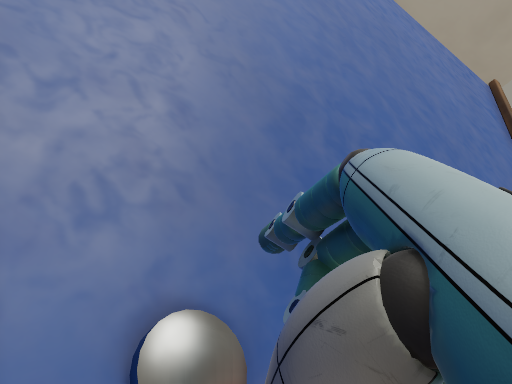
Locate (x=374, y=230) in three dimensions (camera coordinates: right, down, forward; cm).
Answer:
(3.3, 1.1, 10.5)

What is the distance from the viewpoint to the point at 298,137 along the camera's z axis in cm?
42.4

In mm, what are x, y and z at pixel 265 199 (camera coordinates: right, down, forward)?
(8, 7, 337)

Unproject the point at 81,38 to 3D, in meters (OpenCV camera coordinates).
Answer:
(-0.147, -0.130, 0.322)

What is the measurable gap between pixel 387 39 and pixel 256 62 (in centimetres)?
52.1

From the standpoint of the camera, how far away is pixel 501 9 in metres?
2.423

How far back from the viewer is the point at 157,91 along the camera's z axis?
1.108 feet

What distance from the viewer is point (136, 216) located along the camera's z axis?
10.12 inches

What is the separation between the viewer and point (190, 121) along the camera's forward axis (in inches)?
13.38

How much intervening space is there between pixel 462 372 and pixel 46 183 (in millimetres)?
239

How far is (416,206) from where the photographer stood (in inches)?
3.64

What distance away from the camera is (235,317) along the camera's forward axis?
256mm

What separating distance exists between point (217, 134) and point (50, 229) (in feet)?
0.561

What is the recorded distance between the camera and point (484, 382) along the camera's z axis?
2.39 inches

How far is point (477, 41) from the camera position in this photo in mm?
2571

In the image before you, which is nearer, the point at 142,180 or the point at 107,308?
the point at 107,308

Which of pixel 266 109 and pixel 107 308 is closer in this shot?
pixel 107 308

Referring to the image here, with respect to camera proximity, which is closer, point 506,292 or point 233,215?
point 506,292

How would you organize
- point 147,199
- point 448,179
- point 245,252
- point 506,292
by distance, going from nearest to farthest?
point 506,292 < point 448,179 < point 147,199 < point 245,252

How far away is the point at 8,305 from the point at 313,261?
6.01 inches

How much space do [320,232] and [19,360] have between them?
0.156 metres

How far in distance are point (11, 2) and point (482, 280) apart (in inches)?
14.53

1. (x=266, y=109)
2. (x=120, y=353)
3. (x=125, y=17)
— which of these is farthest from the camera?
(x=266, y=109)
